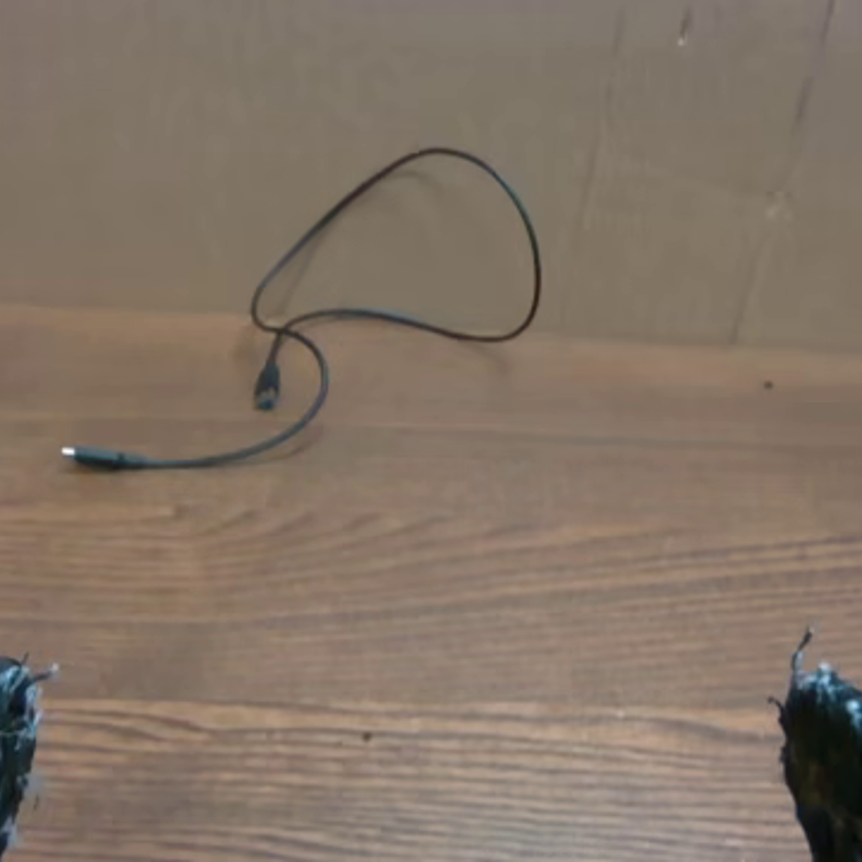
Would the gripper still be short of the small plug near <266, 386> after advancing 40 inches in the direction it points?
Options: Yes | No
No

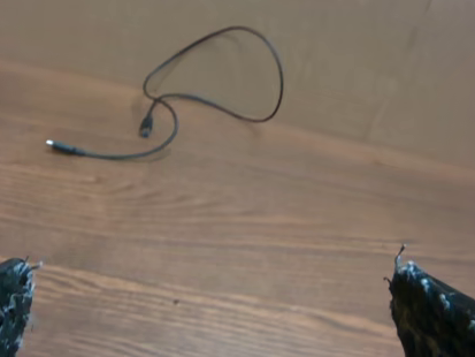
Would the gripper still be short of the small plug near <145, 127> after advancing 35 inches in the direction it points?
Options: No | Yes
No

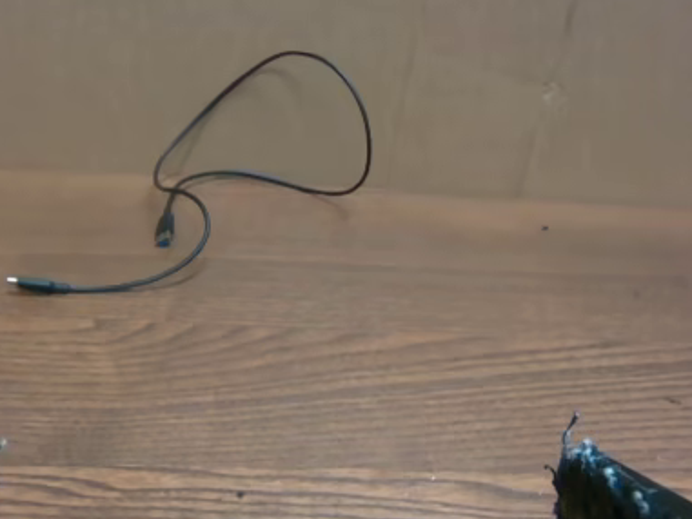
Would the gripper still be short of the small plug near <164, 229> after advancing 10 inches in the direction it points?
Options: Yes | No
Yes

